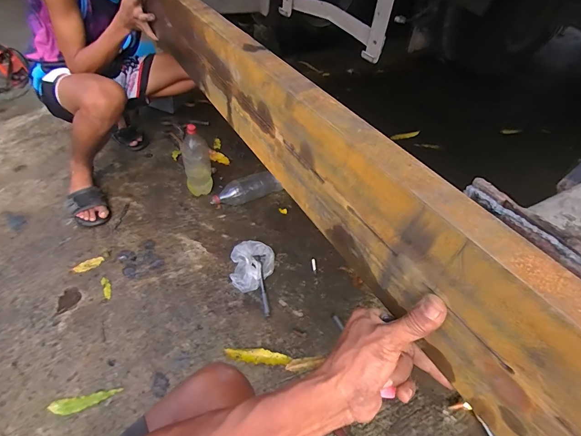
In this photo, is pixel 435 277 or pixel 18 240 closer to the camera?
pixel 435 277

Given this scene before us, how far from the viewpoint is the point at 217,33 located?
1.595 feet

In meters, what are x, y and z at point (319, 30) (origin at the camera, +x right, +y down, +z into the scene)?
(0.158, -1.036, 1.822)

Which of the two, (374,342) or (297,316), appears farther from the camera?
(297,316)

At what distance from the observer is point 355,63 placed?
2.044 metres

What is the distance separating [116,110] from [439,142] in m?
1.395

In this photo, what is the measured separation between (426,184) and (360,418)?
8.47 inches

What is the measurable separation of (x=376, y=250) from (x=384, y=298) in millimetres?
55

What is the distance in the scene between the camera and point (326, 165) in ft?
1.208

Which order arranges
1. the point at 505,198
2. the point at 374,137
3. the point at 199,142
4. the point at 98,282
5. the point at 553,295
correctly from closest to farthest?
the point at 553,295 → the point at 505,198 → the point at 374,137 → the point at 98,282 → the point at 199,142

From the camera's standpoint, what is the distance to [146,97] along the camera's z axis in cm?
118.7

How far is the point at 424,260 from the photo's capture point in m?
0.297

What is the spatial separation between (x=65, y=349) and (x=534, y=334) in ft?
3.115

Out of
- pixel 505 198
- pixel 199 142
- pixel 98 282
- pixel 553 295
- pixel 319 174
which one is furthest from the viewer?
pixel 199 142

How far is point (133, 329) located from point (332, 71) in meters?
1.828

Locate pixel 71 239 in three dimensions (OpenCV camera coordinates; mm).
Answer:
(-688, 67, 1000)

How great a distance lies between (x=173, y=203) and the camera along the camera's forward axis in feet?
3.794

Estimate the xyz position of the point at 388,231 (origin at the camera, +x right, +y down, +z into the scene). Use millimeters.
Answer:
(92, 12, 325)

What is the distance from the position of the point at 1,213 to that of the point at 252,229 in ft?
2.742

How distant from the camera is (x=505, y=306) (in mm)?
243

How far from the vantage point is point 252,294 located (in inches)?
38.62

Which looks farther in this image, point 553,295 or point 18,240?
point 18,240

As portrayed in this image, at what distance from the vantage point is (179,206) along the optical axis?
3.786 ft
